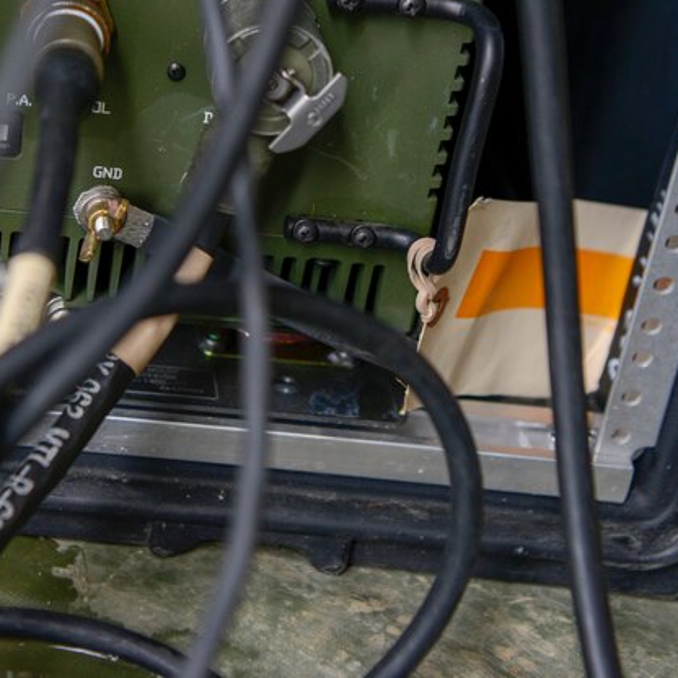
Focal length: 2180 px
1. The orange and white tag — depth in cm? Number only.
84.0
